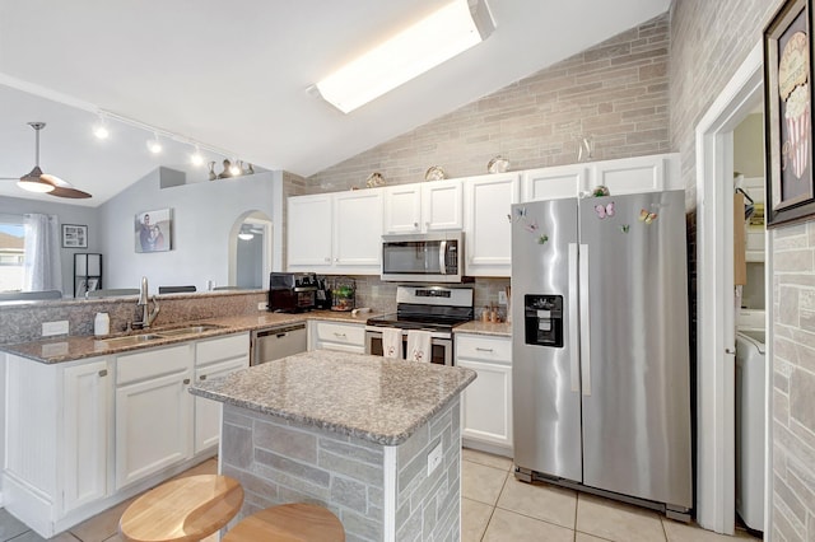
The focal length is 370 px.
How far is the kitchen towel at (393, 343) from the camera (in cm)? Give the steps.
Edge pixels: (392, 328), (392, 358)
Actual size ≈ 25.0 cm
Size in the image = 358 − 328 = 30 px
Distance = focal length × actual size / size in the image = 370 × 25.0 / 30 = 308.3 cm
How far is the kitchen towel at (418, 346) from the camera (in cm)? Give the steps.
Edge pixels: (418, 330), (418, 362)
Actual size ≈ 25.8 cm
Size in the image = 362 − 330 = 32 px
Distance = focal length × actual size / size in the image = 370 × 25.8 / 32 = 298.3 cm
